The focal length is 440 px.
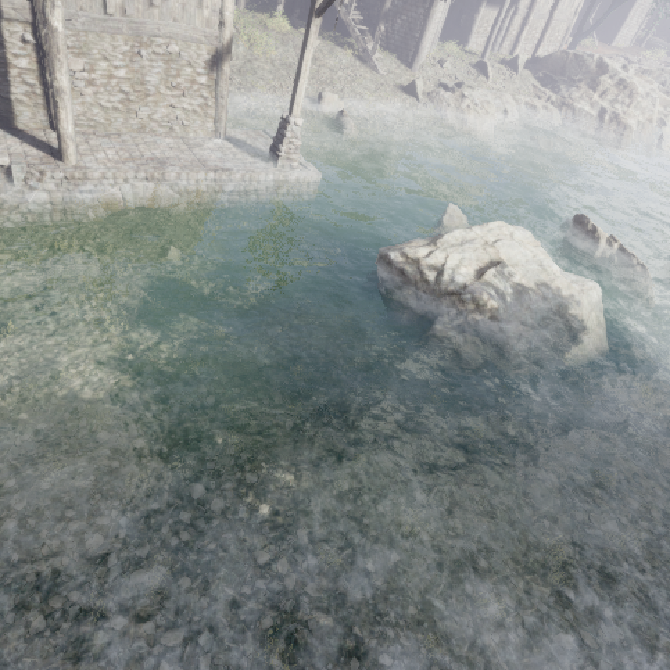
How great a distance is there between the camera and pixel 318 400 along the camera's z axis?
29.6 feet

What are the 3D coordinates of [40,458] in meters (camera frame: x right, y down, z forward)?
(-4.66, 1.95, 6.67)

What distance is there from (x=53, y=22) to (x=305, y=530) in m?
11.5

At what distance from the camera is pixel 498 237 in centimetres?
1302

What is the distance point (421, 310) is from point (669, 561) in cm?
651

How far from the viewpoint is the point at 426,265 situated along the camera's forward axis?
11179 millimetres

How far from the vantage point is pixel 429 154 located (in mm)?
20481

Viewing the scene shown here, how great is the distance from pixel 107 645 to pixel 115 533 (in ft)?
4.56

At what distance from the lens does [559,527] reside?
26.5ft

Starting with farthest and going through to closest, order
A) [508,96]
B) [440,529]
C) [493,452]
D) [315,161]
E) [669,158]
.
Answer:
1. [669,158]
2. [508,96]
3. [315,161]
4. [493,452]
5. [440,529]

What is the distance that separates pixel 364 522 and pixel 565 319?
822cm

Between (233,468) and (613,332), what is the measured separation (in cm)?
1227

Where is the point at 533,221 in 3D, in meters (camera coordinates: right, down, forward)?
(7.97, -4.63, 18.74)

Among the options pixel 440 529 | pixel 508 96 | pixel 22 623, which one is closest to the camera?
pixel 22 623

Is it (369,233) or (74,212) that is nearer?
(74,212)

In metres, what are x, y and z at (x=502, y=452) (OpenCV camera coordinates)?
(3.29, 2.34, 9.15)

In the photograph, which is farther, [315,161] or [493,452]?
[315,161]

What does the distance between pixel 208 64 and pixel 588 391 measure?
46.8 feet

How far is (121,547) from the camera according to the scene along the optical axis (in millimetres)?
6050

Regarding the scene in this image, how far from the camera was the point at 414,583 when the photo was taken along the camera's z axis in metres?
6.69

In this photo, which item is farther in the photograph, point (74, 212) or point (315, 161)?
point (315, 161)

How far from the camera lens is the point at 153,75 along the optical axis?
12.8 meters

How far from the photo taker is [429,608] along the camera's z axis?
6471 mm
